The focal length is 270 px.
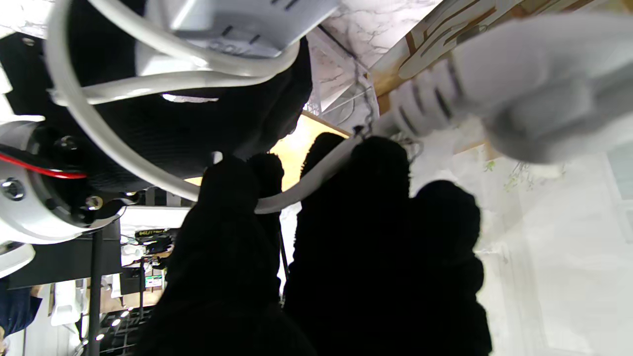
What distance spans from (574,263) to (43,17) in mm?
813

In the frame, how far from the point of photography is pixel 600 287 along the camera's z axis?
14.15 inches

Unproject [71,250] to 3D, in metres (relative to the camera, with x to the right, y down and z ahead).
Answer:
(-0.928, 0.239, 1.036)

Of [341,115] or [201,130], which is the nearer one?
[201,130]

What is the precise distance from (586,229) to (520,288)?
13.1 centimetres

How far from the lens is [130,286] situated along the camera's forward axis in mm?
3139

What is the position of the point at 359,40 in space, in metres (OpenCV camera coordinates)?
(0.084, -0.252, 0.459)

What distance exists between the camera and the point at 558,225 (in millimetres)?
413

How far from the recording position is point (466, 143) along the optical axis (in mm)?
581

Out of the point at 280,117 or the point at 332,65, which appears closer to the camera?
the point at 280,117

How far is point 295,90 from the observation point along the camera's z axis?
0.158m

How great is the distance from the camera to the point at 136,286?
3.191 meters

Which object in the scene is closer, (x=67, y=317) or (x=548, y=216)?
(x=548, y=216)

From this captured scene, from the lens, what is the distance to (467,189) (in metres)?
0.559

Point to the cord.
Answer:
(307, 185)

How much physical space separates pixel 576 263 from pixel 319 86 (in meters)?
0.524

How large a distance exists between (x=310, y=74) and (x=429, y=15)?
0.835 meters

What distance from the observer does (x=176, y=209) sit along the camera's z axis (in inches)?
62.82
